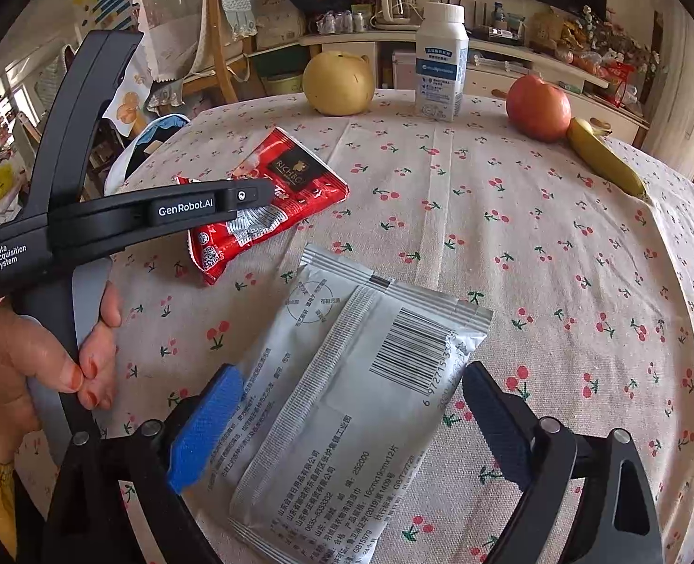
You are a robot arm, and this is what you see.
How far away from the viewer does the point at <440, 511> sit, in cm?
Roughly 8.4 cm
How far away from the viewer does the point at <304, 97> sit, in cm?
Roughly 34.3 cm
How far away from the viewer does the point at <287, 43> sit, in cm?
Roughly 99.5 cm
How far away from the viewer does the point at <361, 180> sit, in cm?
Roughly 20.5 cm
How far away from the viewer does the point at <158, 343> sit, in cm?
Roughly 14.2 cm
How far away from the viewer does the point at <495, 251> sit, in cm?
Roughly 15.5 cm
